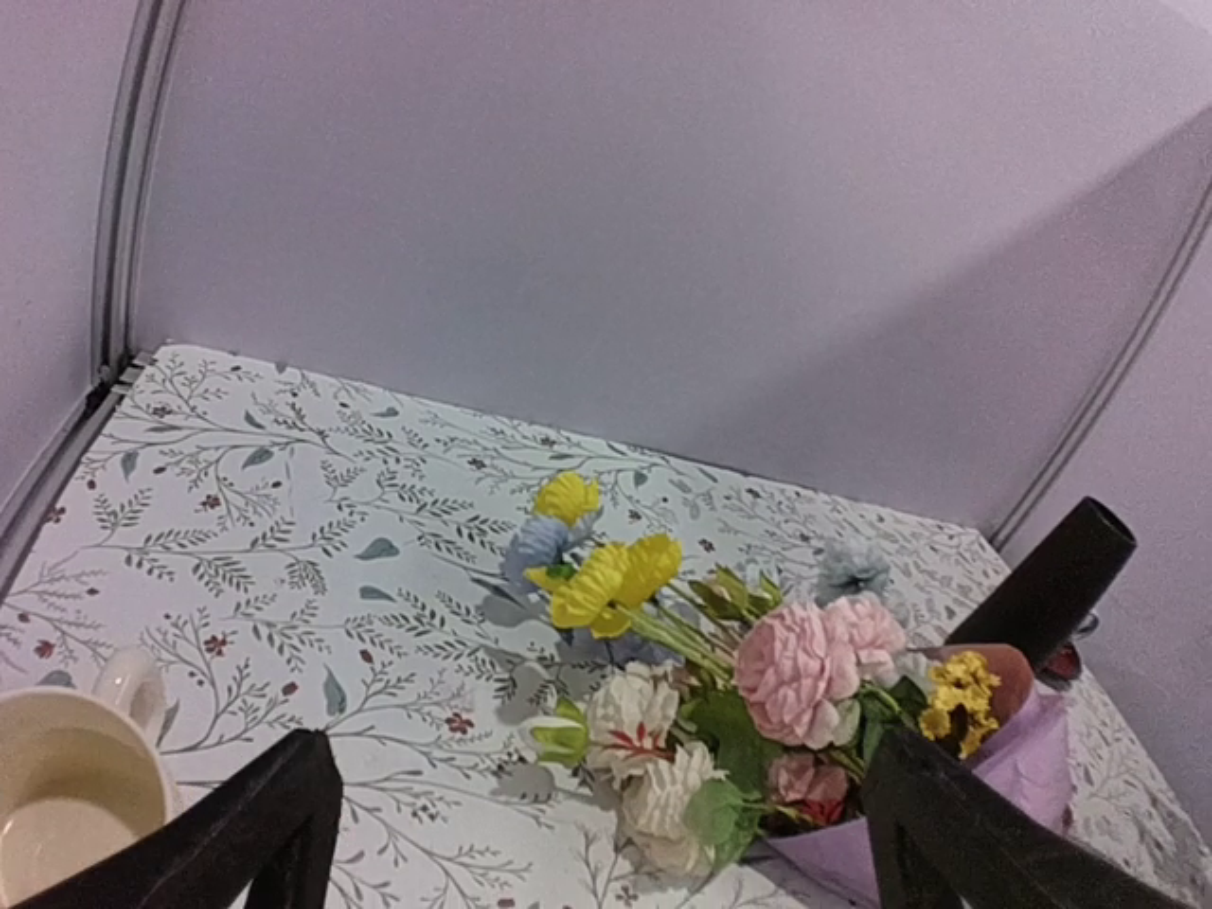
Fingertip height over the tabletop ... 213 mm
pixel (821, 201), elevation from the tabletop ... 300 mm
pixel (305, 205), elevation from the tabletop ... 146 mm
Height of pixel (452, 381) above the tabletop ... 24 mm
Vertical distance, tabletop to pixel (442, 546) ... 0 mm
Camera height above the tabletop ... 298 mm
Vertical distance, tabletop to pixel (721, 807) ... 51 mm
